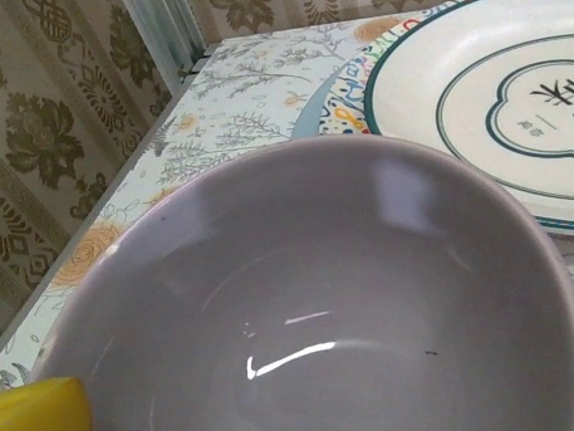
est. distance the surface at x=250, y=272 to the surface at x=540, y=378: 0.078 metres.
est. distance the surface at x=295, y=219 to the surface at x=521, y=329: 0.063 metres.
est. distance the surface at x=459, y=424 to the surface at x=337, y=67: 0.292 metres.
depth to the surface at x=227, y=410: 0.129 metres.
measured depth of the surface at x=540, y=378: 0.086 metres.
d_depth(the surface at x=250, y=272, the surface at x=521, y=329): 0.045 metres.
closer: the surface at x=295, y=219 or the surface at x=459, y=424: The surface at x=459, y=424.
